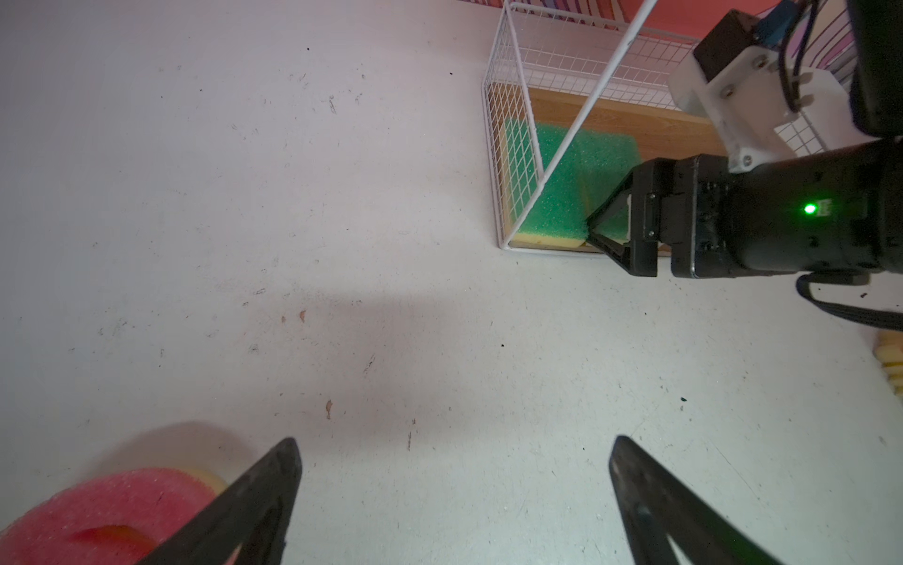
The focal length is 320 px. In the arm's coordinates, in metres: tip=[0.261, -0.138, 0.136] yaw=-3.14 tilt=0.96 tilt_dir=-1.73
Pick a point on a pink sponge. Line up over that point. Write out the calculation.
Pink sponge: pixel (111, 519)
Going straight down, the gripper lands at: (411, 452)
Error right in the picture ≈ -0.135 m
Error up in the picture ≈ -0.025 m
Picture right, in the arm's axes = (cos(yaw), sin(yaw)) = (cos(-3.14), sin(-3.14)) = (-1.000, -0.002)
Picture up, in the arm's axes = (-sin(yaw), cos(yaw)) = (0.002, -1.000)
Move = error right × picture right + error up × picture up = -0.135 × (-1.000, -0.002) + (-0.025) × (0.002, -1.000) = (0.135, 0.025) m
Target = tip + move = (0.261, -0.138) + (0.135, 0.025) = (0.396, -0.113) m
Length of the move = √(0.135² + 0.025²) = 0.137 m
Already lined up (within 0.02 m)? 0.137 ≥ 0.02, so no
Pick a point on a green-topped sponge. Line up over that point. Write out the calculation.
Green-topped sponge: pixel (600, 157)
Going straight down, the gripper lands at: (411, 452)
Error right in the picture ≈ 0.160 m
Error up in the picture ≈ 0.232 m
Picture right, in the arm's axes = (cos(yaw), sin(yaw)) = (cos(-3.14), sin(-3.14)) = (-1.000, -0.002)
Picture up, in the arm's axes = (-sin(yaw), cos(yaw)) = (0.002, -1.000)
Move = error right × picture right + error up × picture up = 0.160 × (-1.000, -0.002) + 0.232 × (0.002, -1.000) = (-0.160, -0.232) m
Target = tip + move = (0.261, -0.138) + (-0.160, -0.232) = (0.101, -0.370) m
Length of the move = √((-0.160)² + (-0.232)²) = 0.282 m
Already lined up (within 0.02 m)? 0.282 ≥ 0.02, so no
